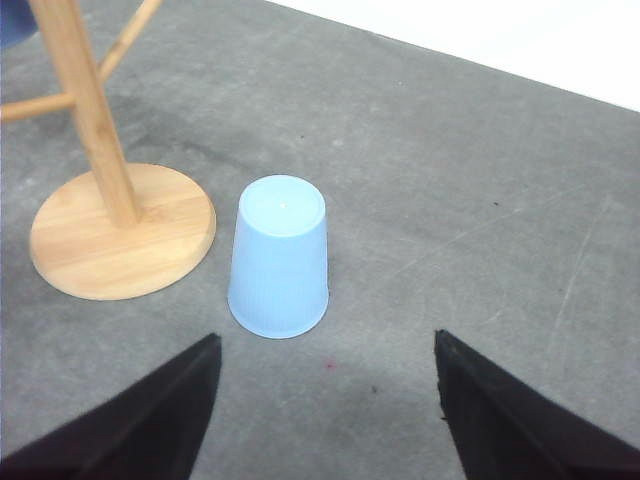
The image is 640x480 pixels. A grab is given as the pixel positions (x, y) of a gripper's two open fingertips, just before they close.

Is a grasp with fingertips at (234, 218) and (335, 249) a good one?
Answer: Yes

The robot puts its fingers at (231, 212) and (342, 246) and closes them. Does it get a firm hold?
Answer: Yes

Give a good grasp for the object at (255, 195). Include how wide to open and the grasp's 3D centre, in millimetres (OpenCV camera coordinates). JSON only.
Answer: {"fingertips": [[220, 240], [340, 247]], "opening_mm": 83, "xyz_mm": [-33, 4, 316]}

